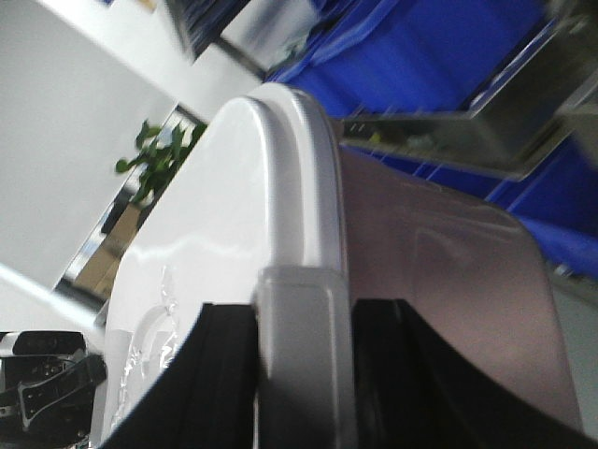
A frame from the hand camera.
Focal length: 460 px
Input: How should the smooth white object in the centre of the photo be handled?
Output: It should be gripped gently and moved slowly, so that its smooth surface is neither scratched nor allowed to slip.
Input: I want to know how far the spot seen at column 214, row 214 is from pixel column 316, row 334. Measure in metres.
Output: ~0.079m
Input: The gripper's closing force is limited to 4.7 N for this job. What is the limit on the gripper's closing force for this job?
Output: The gripper's closing force is limited to 4.7 N.
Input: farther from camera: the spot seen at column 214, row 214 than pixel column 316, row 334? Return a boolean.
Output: true
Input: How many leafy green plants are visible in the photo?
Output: There is one leafy green plant visible.
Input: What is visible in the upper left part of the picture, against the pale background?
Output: It is a plant with green leaves.
